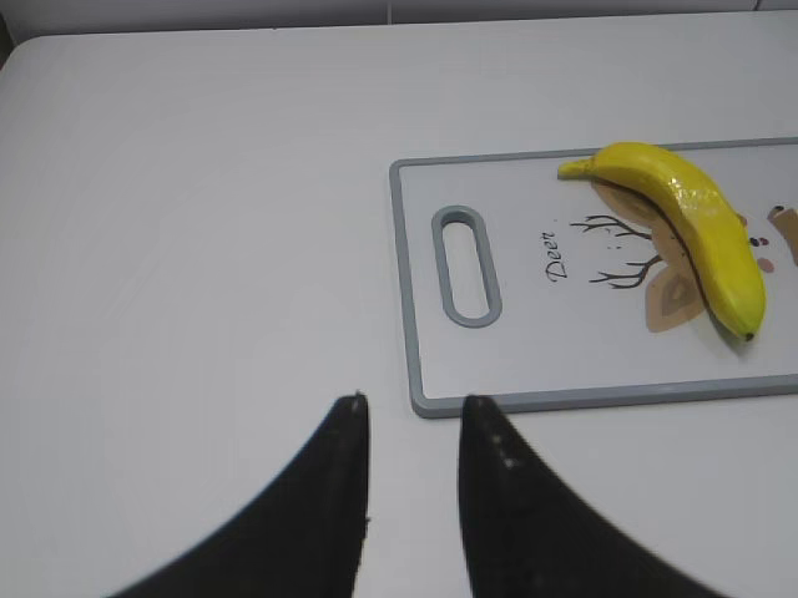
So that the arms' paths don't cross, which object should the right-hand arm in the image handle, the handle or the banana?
The banana

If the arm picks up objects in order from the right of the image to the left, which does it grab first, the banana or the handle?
The banana

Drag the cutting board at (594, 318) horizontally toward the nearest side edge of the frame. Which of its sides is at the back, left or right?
Left

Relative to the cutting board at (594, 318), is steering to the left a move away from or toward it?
Away from

